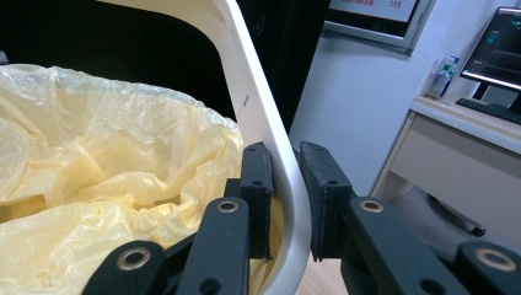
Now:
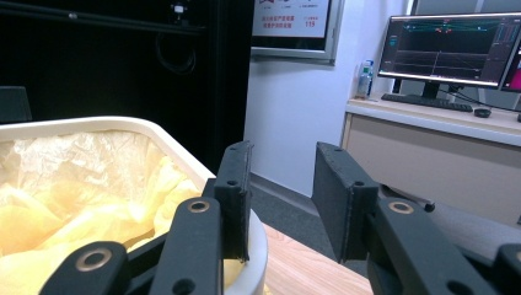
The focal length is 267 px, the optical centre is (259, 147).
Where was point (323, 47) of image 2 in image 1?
[404, 33]
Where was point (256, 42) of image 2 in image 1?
[330, 16]
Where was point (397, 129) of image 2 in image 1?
[464, 140]
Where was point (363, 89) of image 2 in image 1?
[437, 88]
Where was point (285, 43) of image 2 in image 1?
[362, 22]
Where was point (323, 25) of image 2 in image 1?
[411, 7]
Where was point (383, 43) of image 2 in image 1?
[479, 39]
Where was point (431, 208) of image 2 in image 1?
[481, 233]
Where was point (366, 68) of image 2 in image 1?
[448, 65]
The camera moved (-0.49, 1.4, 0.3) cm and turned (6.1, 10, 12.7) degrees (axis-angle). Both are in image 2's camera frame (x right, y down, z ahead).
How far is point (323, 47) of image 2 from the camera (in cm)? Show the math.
Same point in image 1: (404, 33)
Lens distortion: small
With the camera's turn undone = (404, 33) rotated by (-6.1, -10, -12.7) degrees = (322, 50)
Disparity in y = 50 − 47 = 3 px, too small to triangulate
Depth by eye ≈ 140.6 cm
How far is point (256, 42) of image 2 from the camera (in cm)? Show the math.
Same point in image 1: (330, 16)
Lens distortion: small
With the camera's turn undone = (330, 16) rotated by (-6.1, -10, -12.7) degrees = (255, 45)
Disparity in y = 45 − 42 = 3 px, too small to triangulate
Depth by eye ≈ 164.9 cm
